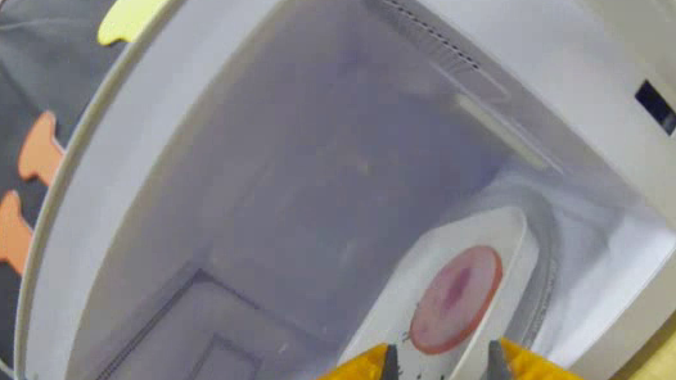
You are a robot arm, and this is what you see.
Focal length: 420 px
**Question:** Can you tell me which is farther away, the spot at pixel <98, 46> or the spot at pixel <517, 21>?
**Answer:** the spot at pixel <98, 46>

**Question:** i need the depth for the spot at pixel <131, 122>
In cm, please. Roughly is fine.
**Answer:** 12 centimeters

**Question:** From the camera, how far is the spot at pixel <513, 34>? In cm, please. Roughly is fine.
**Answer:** 11 centimeters

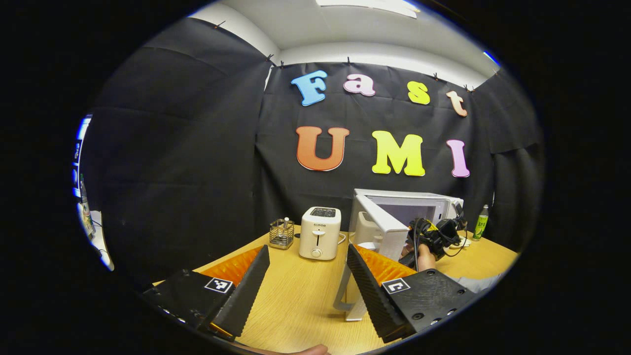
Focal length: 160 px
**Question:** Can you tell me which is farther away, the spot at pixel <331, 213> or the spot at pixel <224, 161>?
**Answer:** the spot at pixel <224, 161>

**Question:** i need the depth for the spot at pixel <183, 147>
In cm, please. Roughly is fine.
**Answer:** 51 centimeters

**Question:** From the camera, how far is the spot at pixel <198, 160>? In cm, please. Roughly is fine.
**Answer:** 58 centimeters

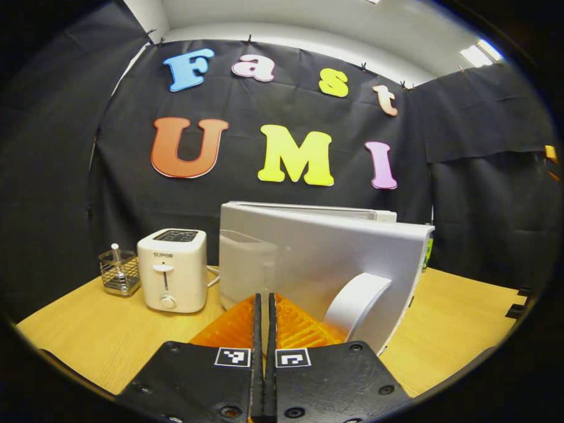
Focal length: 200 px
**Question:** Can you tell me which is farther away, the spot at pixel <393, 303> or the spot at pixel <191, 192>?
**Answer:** the spot at pixel <191, 192>

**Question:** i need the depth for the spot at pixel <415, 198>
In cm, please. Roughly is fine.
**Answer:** 96 centimeters

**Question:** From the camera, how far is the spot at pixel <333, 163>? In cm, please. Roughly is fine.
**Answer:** 88 centimeters

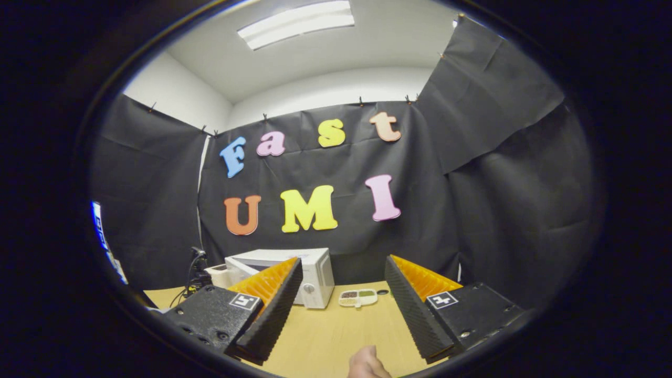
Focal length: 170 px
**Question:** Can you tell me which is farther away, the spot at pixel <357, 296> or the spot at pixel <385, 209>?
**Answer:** the spot at pixel <385, 209>

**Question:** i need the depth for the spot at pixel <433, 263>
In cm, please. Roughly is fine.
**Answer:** 79 centimeters

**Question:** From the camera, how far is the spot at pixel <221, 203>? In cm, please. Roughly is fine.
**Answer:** 100 centimeters

